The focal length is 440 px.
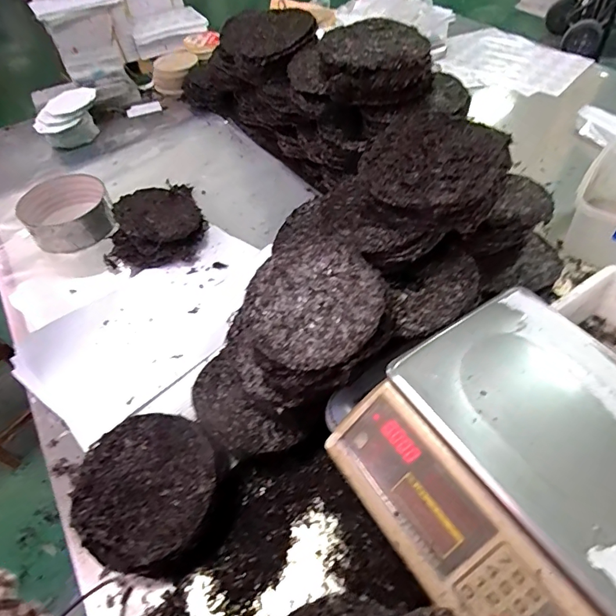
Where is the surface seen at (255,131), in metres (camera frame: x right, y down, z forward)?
(-0.151, -0.512, 1.287)

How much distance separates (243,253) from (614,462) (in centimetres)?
77.3

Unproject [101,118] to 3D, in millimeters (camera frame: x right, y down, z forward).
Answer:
(-641, -589, 1384)

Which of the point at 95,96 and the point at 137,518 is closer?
the point at 137,518

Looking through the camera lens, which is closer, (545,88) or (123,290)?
(123,290)

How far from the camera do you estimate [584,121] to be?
1235 mm

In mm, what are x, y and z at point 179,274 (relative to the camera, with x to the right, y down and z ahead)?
(-284, -74, 987)

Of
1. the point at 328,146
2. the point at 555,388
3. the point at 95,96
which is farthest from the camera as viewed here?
the point at 95,96

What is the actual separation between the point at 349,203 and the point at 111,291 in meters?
0.567

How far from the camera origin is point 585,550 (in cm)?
39.2

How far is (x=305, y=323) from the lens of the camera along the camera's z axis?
0.608 meters

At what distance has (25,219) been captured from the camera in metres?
1.069

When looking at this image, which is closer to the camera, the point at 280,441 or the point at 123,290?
the point at 280,441

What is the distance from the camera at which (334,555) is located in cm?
65.1

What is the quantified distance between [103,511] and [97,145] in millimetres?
1164

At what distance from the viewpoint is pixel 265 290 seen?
644 millimetres

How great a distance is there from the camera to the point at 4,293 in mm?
1013

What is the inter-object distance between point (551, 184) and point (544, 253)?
0.467 meters

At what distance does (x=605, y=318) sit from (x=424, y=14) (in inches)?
56.40

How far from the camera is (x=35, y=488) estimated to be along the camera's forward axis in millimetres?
1350

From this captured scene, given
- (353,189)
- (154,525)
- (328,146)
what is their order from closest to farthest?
(154,525), (353,189), (328,146)

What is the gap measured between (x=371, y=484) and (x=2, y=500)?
1331mm

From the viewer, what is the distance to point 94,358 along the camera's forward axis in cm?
85.6
